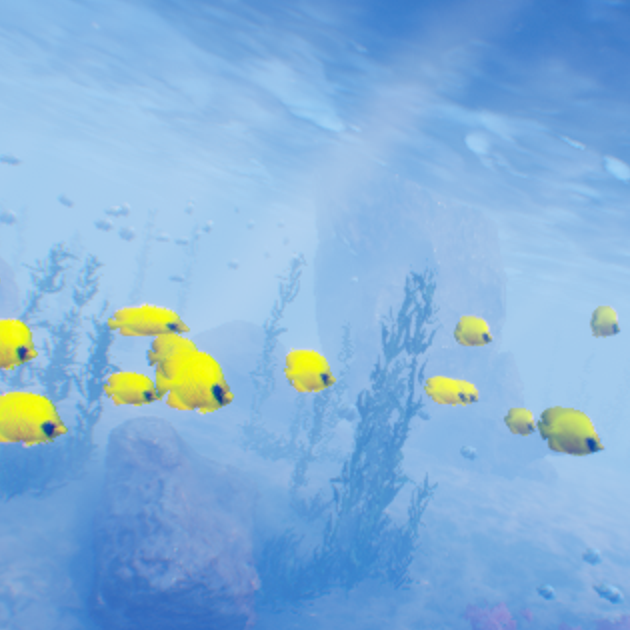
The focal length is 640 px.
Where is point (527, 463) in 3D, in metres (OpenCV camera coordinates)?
(10.91, 7.59, 30.85)

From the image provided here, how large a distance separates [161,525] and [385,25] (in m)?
12.5

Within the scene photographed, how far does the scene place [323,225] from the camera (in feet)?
122

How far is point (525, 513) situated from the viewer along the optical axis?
2382 cm

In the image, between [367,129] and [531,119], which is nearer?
[531,119]

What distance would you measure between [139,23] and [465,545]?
19.2m

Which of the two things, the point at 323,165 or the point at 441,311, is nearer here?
the point at 441,311

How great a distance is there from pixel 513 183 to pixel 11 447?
19762mm

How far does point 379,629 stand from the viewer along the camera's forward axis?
50.2 ft

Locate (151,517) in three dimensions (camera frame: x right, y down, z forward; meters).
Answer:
(-3.37, 4.38, 14.26)

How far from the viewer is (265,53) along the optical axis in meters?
20.8

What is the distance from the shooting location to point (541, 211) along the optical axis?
29.0 m

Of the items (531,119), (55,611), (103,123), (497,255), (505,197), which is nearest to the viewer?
(55,611)

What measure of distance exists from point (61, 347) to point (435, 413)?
19.4 meters

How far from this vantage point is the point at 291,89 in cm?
2349

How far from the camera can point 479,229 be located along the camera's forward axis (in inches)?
1321

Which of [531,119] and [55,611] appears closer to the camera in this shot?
[55,611]

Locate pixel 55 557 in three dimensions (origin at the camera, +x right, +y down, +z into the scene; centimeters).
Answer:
(-524, 510, 1416)

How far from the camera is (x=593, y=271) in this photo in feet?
135

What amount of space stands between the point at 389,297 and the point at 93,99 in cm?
1866

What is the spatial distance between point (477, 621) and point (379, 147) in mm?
18977

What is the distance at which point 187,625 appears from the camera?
44.1 ft

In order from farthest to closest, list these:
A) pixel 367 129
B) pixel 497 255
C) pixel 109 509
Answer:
pixel 497 255 → pixel 367 129 → pixel 109 509
